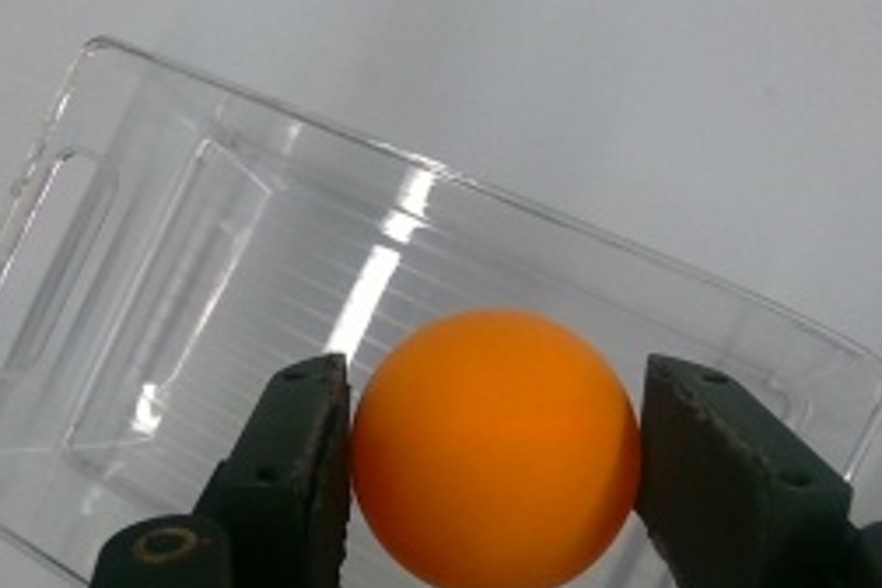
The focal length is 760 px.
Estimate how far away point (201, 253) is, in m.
0.314
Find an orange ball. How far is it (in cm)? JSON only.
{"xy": [495, 425], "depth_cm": 7.9}
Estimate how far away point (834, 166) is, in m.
0.263
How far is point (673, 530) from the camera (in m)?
0.087
